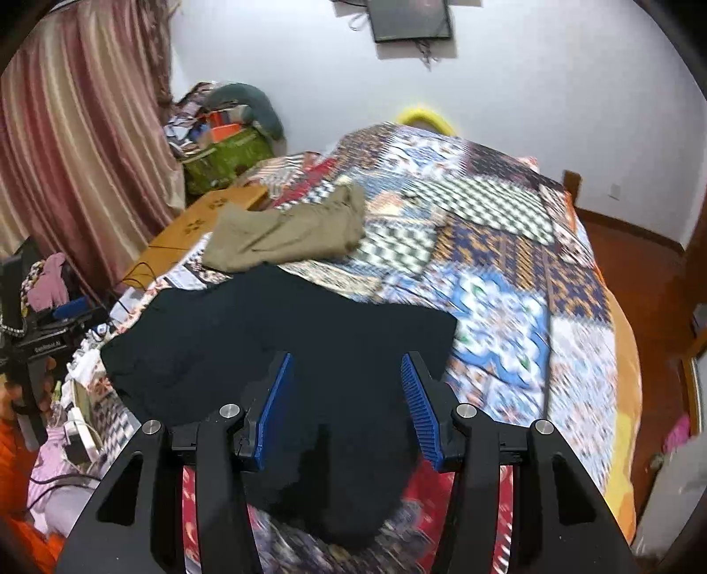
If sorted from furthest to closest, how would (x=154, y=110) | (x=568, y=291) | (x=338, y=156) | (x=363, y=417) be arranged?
(x=154, y=110) → (x=338, y=156) → (x=568, y=291) → (x=363, y=417)

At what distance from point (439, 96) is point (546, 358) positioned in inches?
55.51

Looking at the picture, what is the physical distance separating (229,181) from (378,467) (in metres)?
1.675

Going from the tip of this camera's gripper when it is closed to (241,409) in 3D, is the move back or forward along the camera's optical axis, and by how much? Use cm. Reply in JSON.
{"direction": "back", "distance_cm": 5.3}

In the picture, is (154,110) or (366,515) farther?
(154,110)

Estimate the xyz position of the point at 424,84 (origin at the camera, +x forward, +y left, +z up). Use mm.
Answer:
(1060, -407, 1078)

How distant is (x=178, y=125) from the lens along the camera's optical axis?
4.393 ft

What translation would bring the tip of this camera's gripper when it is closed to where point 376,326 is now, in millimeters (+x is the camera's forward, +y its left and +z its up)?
(107, -26, 7)

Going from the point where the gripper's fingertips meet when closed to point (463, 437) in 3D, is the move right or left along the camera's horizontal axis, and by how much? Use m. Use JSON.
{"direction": "right", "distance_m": 0.033}

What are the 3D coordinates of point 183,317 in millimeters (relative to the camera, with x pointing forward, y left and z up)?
(310, 211, -31)

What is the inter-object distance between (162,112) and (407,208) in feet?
6.585

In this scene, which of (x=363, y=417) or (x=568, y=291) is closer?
(x=363, y=417)

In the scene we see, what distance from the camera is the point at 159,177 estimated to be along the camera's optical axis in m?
1.333

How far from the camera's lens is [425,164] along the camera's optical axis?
22.92 inches

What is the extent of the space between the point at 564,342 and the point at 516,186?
37.1cm

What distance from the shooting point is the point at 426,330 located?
22.6cm

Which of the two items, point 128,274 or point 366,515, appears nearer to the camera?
point 366,515

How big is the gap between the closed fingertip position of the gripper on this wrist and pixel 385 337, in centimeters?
10.3

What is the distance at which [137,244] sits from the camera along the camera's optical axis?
4.207 feet

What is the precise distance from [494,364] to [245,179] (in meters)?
1.135

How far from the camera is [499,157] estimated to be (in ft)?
1.737

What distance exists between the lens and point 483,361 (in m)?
0.237

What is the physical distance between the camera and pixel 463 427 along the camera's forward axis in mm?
68

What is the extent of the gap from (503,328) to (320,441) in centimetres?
21.6

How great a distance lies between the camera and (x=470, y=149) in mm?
589

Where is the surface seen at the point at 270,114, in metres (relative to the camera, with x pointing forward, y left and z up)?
(1.388, 0.466, 1.112)

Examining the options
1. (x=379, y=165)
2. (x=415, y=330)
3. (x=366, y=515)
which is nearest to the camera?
(x=366, y=515)
